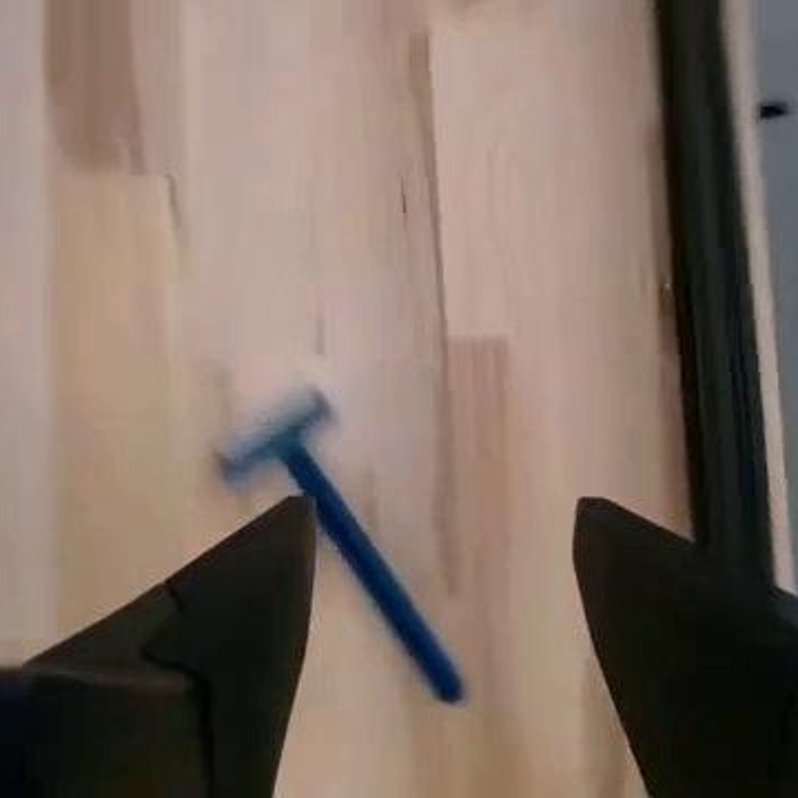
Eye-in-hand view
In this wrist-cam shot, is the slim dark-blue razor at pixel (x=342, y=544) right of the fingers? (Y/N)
N.
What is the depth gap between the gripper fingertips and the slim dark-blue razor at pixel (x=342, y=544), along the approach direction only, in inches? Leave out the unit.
4.6
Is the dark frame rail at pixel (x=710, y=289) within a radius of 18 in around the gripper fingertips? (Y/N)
Y.
